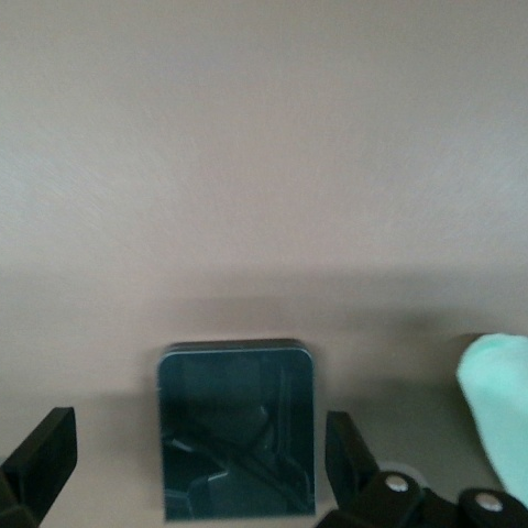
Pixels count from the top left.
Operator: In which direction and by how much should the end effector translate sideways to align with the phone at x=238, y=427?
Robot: 14mm to the right
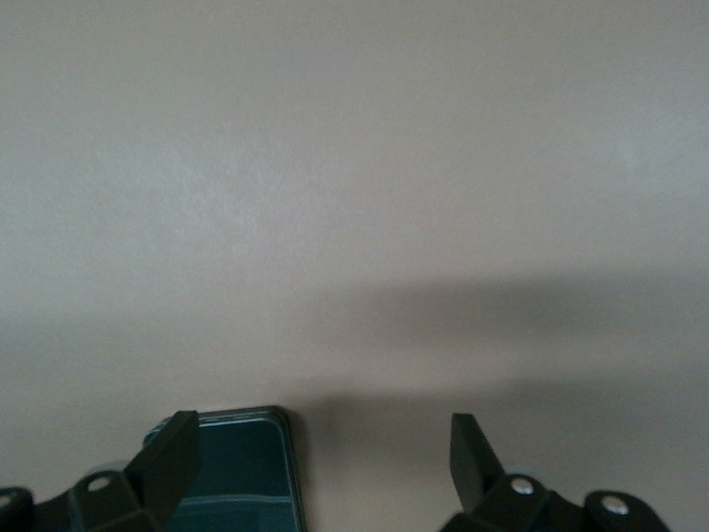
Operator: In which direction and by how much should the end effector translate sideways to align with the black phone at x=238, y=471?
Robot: 47mm to the left
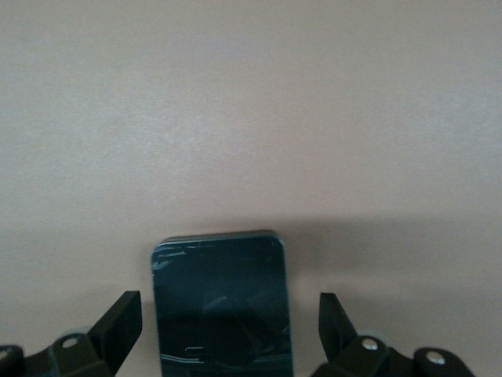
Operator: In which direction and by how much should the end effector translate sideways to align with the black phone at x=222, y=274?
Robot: 6mm to the left
